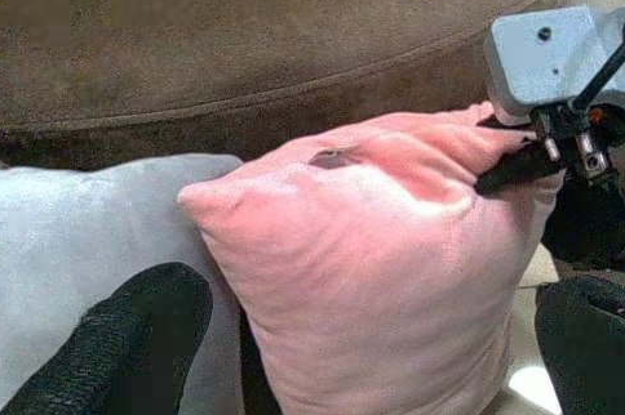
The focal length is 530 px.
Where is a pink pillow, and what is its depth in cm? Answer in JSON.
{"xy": [373, 272], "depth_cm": 31.9}
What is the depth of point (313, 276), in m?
0.316
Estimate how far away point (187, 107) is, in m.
0.344
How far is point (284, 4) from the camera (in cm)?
34.2
